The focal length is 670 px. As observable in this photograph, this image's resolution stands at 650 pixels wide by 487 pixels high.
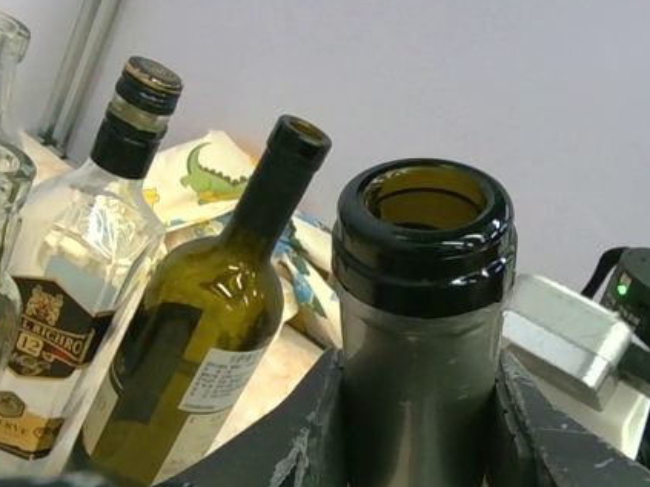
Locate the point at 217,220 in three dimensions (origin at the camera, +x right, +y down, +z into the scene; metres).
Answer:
(-0.112, -0.024, 0.739)

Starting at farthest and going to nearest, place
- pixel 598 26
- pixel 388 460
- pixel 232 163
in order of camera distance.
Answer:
1. pixel 232 163
2. pixel 598 26
3. pixel 388 460

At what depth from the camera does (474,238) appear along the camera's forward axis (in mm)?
91

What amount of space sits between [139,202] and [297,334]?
0.386m

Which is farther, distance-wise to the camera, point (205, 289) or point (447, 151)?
point (447, 151)

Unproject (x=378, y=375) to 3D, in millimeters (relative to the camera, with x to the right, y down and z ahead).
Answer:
(9, 21, 105)

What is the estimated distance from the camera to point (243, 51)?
0.783m

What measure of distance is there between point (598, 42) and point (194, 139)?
1.549 ft

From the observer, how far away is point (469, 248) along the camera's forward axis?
91mm

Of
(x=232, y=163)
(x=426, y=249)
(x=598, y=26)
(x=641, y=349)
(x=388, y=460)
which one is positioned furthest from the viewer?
(x=232, y=163)

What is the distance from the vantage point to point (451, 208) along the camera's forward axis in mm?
104

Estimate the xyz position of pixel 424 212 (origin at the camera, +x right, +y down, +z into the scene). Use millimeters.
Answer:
(16, -5, 105)

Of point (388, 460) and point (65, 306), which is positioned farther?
point (65, 306)

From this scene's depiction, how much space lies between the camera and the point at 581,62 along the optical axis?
2.103 ft

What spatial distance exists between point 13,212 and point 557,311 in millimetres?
197

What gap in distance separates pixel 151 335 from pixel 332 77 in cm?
45.7

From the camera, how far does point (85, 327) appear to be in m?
0.370

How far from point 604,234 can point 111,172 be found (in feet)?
1.660

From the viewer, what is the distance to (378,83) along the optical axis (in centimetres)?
72.8

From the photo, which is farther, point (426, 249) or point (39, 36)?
point (39, 36)

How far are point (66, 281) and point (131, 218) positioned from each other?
4.5 cm

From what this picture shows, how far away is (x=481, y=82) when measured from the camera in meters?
0.684

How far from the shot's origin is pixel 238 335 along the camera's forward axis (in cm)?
35.9
